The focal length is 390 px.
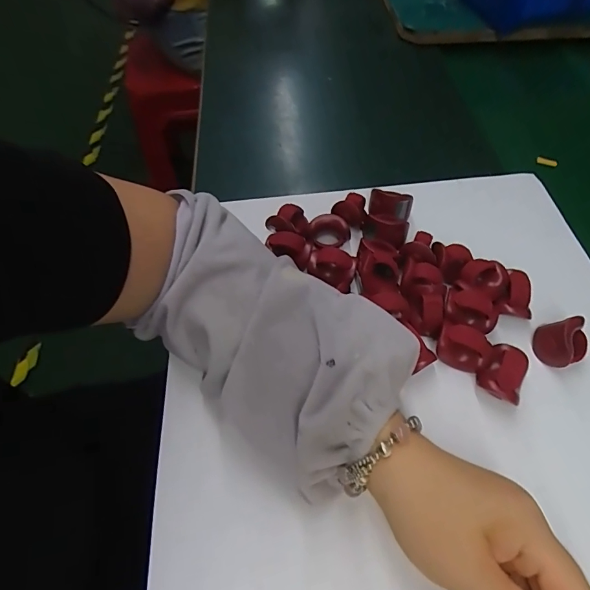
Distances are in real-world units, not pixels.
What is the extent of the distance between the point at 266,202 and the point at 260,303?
17.3cm

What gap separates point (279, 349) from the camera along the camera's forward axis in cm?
23.8

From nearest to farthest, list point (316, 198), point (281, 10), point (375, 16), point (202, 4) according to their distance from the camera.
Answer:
1. point (316, 198)
2. point (375, 16)
3. point (281, 10)
4. point (202, 4)

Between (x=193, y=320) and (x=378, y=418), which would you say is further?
(x=193, y=320)

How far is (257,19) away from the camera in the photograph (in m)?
0.60

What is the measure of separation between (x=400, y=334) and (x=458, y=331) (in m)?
0.07

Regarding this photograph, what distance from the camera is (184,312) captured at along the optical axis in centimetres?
25.7

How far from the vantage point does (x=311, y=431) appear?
22.2 centimetres

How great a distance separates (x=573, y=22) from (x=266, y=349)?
656 mm

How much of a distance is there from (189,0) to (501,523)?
3.291 feet

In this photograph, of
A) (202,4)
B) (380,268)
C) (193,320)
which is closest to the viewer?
(193,320)

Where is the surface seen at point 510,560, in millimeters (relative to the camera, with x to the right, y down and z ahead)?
(103, 127, 193)

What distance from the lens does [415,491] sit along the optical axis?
0.21 meters

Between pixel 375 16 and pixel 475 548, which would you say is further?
pixel 375 16

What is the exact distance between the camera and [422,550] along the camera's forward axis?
0.20 meters

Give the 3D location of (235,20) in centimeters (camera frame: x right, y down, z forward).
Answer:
(-8.3, -38.1, 51.5)

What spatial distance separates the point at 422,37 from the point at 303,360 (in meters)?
0.52

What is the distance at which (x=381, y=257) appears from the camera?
303 millimetres

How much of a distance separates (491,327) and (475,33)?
446 mm

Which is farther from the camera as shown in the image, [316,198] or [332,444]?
[316,198]

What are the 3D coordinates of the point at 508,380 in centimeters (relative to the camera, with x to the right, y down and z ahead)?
(14.8, 5.9, 26.6)

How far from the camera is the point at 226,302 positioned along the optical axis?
251 mm

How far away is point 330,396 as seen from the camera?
0.731ft
